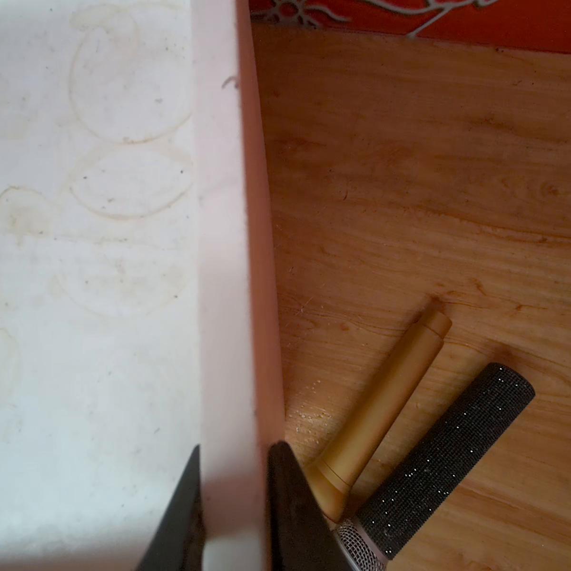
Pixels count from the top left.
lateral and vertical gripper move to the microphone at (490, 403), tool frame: 213 millimetres right, 124 millimetres down
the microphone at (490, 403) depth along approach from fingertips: 142 millimetres
